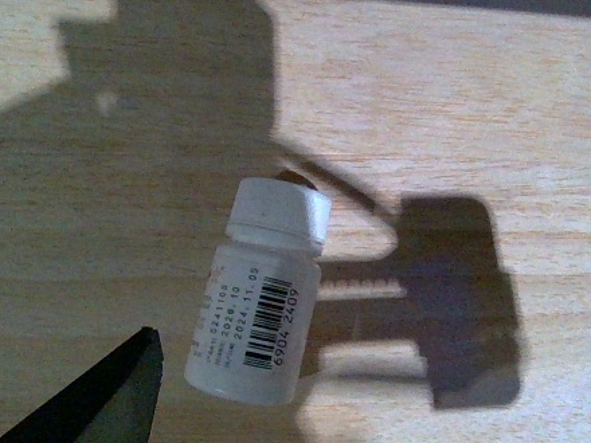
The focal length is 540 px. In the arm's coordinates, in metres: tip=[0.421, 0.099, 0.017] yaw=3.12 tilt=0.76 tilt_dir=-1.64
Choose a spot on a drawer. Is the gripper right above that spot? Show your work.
Drawer: at (508, 102)
Going straight down, the gripper lands at: (348, 352)
Offset right in the image ≈ 0.048 m
Offset up in the image ≈ 0.075 m
Image right, in the arm's axes = (cos(yaw), sin(yaw)) = (cos(3.12), sin(3.12)) = (-1.000, 0.022)
Image up, in the arm's axes = (-sin(yaw), cos(yaw)) = (-0.022, -1.000)
Move = offset right × image right + offset up × image up = 0.048 × (-1.000, 0.022) + 0.075 × (-0.022, -1.000) = (-0.050, -0.074) m
Target = tip + move = (0.421, 0.099) + (-0.050, -0.074) = (0.371, 0.025) m
Length of the move = √((-0.050)² + (-0.074)²) = 0.089 m
Lined up (within 0.02 m)? 0.089 ≥ 0.02, so no
